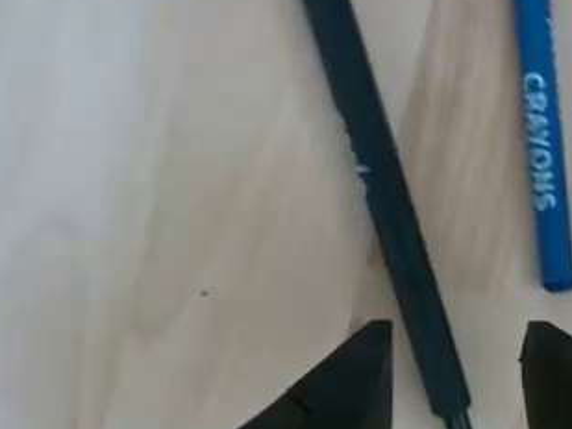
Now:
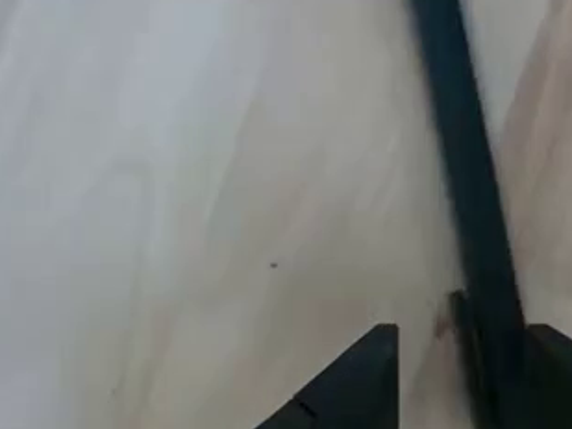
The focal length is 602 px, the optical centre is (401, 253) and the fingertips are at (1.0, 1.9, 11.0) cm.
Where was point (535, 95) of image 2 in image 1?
[420, 119]
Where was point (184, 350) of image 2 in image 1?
[134, 375]
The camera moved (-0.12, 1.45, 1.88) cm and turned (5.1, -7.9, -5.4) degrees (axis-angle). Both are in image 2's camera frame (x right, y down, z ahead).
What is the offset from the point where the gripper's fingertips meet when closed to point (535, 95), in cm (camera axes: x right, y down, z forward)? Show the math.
Same point in image 1: (420, 119)
Lens distortion: small
Without the rotation = (420, 119) rotated by (-5.1, 7.9, 5.4) degrees = (513, 179)
Shift in y = 179 - 95 = 84 px
Pixels from centre = 179 - 253 = -74 px
Depth = (focal length * move down - pixels from centre * move ahead) / shift = (602 * 1.45 - (-74) * 1.88) / 84 = (872.9 - (-139.12)) / 84 = 1012.02 / 84 = 12.0 cm
Right of the camera = (x - centre x) * depth / focal length = (535 - 401) * 12.0 / 602 = 2.7 cm
Down from the camera = (y - centre y) * depth / focal length = (95 - 253) * 12.0 / 602 = -3.1 cm
From the fingertips = (right, down, depth) - fingertips = (2.7, -3.1, 12.0) - (1.0, 1.9, 11.0) = (1.7, -5.0, 1.0) cm
Between the fingers? no
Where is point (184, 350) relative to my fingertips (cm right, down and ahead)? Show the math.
Same point in image 1: (134, 375)
Lens distortion: small
Without the rotation = (134, 375) rotated by (-5.1, 7.9, 5.4) degrees = (212, 403)
Shift in y = 403 - 350 = 53 px
Pixels from centre = 403 - 253 = 150 px
Depth = (focal length * move down - pixels from centre * move ahead) / shift = (602 * 1.45 - 150 * 1.88) / 53 = (872.9 - 282) / 53 = 590.9 / 53 = 11.1 cm
Right of the camera = (x - centre x) * depth / focal length = (184 - 401) * 11.1 / 602 = -4.0 cm
Down from the camera = (y - centre y) * depth / focal length = (350 - 253) * 11.1 / 602 = 1.8 cm
From the fingertips = (right, down, depth) - fingertips = (-4.0, 1.8, 11.1) - (1.0, 1.9, 11.0) = (-5.0, -0.1, 0.1) cm
Between the fingers? no
